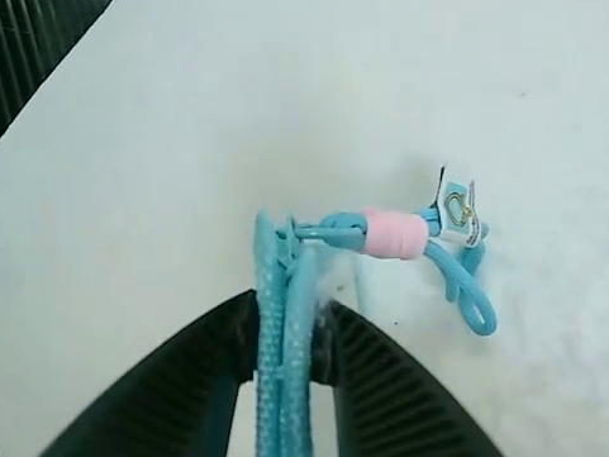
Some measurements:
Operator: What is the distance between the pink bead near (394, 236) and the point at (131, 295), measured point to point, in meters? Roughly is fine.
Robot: Approximately 0.32 m.
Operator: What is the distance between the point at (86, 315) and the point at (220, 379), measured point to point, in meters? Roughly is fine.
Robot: Approximately 0.40 m.
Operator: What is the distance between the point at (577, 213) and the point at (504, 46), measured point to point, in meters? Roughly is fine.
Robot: Approximately 0.08 m.
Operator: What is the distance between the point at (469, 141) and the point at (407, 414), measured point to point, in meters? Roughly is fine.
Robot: Approximately 0.20 m.
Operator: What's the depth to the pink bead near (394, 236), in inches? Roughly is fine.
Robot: Approximately 6 in.
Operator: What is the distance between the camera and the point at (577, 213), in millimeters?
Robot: Approximately 241 mm.
